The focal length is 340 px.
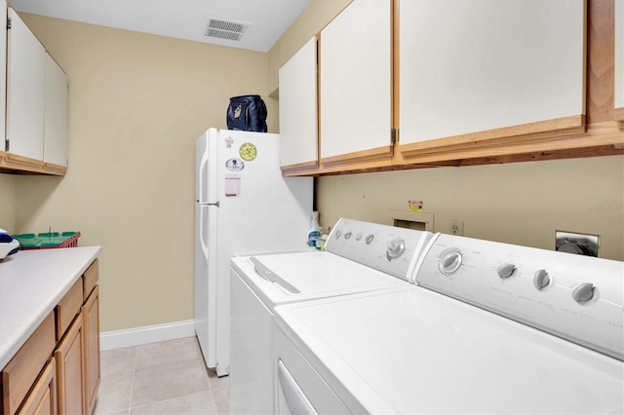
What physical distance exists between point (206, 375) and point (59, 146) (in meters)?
1.92

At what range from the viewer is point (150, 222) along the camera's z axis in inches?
112

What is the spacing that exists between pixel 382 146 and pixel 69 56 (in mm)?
2670

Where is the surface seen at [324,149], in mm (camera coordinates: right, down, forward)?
(63, -300, 1733)

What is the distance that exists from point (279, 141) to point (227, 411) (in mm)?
1741

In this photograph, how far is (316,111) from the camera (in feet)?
5.95

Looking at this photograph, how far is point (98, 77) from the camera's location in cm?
267

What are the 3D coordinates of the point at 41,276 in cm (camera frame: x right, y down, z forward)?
(-110, 28, 137)

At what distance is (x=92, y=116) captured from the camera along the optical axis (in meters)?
2.66

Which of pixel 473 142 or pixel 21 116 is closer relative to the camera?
pixel 473 142

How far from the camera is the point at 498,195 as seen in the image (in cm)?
120

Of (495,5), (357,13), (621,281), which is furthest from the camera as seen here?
(357,13)

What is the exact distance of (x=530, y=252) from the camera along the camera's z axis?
0.92 meters

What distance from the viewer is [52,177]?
255 cm

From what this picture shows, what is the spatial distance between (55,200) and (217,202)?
4.55ft

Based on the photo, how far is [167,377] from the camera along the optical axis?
233 centimetres

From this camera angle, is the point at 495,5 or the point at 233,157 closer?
the point at 495,5

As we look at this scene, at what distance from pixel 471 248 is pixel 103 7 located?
2874 mm

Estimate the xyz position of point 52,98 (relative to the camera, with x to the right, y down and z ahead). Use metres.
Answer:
(-1.72, -0.72, 2.21)

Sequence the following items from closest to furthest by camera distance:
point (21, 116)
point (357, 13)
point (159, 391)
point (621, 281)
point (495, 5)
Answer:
point (621, 281), point (495, 5), point (357, 13), point (21, 116), point (159, 391)

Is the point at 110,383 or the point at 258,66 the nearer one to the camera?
the point at 110,383

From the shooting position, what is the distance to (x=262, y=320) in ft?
3.79

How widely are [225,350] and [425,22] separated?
7.17 feet
